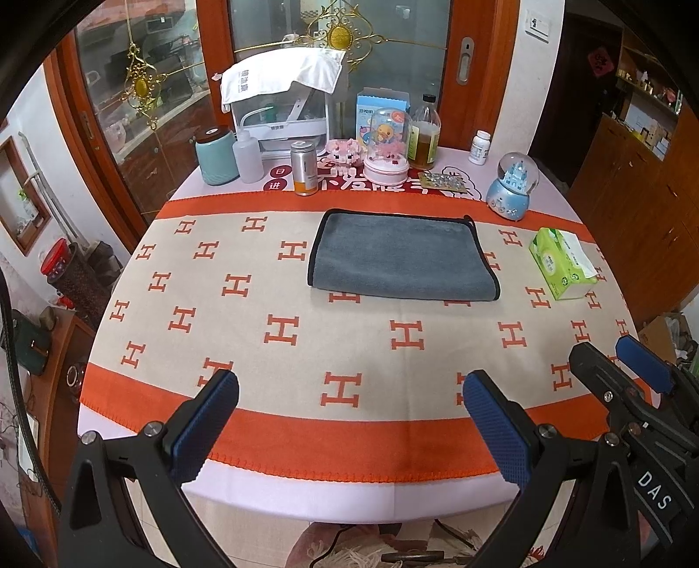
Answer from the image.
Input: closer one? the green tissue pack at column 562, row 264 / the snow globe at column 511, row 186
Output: The green tissue pack is closer to the camera.
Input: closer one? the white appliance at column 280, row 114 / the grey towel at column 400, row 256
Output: The grey towel is closer to the camera.
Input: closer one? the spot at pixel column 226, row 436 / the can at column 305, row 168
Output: The spot at pixel column 226, row 436 is closer to the camera.
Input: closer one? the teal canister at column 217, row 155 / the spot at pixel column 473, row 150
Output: The teal canister at column 217, row 155 is closer to the camera.
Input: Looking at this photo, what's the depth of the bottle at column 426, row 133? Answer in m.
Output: Roughly 0.530 m from the viewpoint.
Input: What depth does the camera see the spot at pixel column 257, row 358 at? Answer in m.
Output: Somewhere near 0.343 m.
